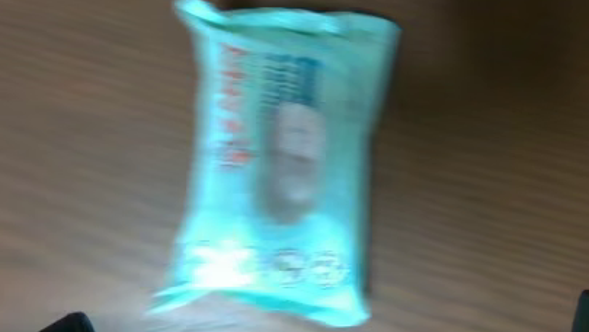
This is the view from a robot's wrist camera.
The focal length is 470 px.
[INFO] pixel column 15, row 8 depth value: 22 cm
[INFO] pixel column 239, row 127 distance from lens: 18 cm
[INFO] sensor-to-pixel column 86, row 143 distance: 21 cm
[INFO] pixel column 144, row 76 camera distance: 21 cm
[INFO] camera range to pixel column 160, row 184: 21 cm
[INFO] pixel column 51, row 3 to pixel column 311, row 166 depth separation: 4 cm
